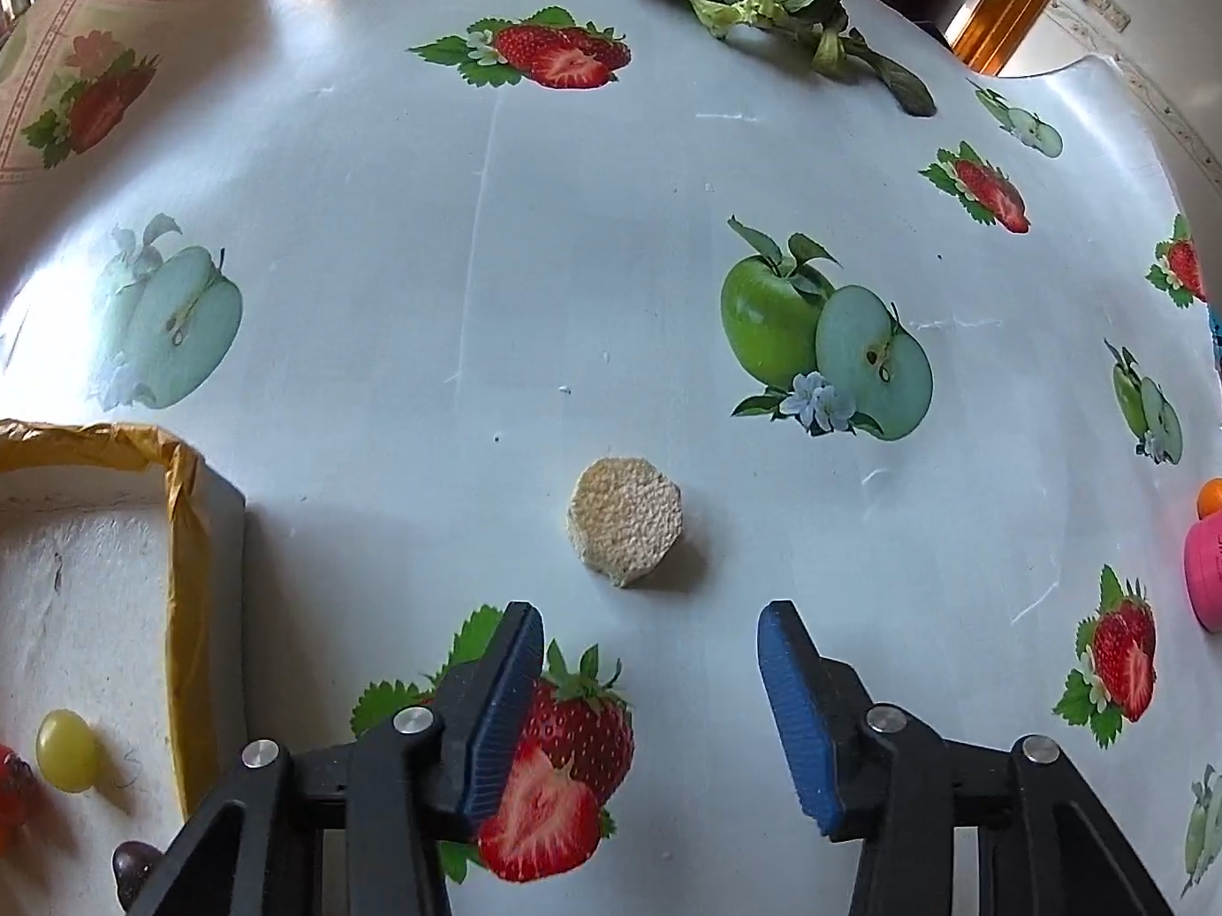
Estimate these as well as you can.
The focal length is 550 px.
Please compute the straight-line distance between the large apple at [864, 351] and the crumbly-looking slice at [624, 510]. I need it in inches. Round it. 4 inches.
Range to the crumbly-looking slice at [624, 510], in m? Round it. 0.14 metres.
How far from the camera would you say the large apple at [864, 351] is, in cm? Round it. 19 centimetres.
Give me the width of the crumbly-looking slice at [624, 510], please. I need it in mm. 29 millimetres.
